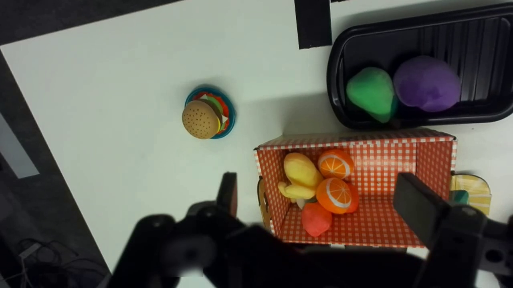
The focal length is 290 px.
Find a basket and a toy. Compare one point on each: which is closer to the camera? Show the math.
Basket: pixel (415, 151), depth ≈ 47.2 cm
Toy: pixel (426, 79), depth ≈ 37.7 cm
Depths: 37.7 < 47.2
Answer: toy
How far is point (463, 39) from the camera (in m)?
0.402
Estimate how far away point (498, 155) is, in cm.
45.2
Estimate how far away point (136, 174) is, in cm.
66.5
